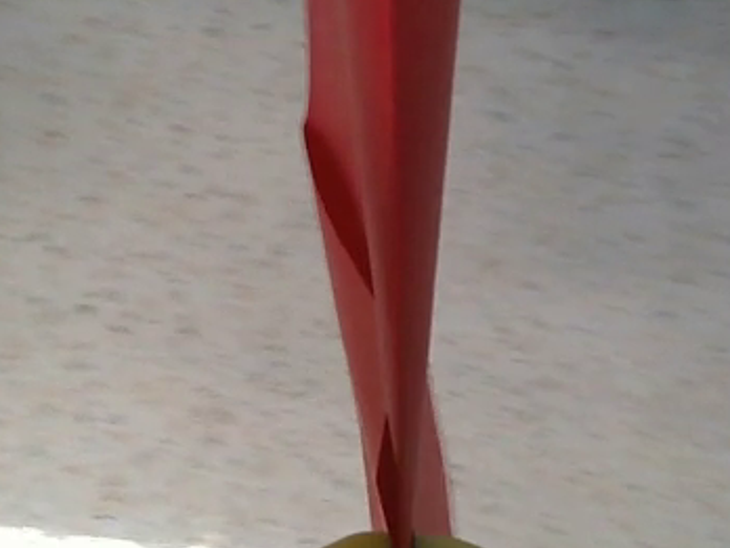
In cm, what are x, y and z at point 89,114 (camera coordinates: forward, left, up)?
(25.7, 8.5, 4.9)

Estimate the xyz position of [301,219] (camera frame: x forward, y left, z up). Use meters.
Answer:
(0.262, 0.020, 0.017)

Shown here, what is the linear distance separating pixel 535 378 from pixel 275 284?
9.0cm

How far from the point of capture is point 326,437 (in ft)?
0.88

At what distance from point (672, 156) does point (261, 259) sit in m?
0.14

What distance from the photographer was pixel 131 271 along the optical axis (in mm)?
261

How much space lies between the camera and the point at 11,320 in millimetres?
260

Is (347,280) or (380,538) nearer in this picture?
(380,538)

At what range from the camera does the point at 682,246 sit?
267 millimetres

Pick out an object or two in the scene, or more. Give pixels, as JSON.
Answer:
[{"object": "red paper", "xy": [389, 78]}]

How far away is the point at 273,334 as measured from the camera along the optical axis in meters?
0.26

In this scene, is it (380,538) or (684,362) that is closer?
(380,538)

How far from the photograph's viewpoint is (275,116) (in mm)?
259

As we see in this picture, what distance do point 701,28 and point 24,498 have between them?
26.6 cm

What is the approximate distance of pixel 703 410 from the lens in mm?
271

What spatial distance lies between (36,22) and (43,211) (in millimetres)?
58

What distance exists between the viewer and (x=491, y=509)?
271 millimetres
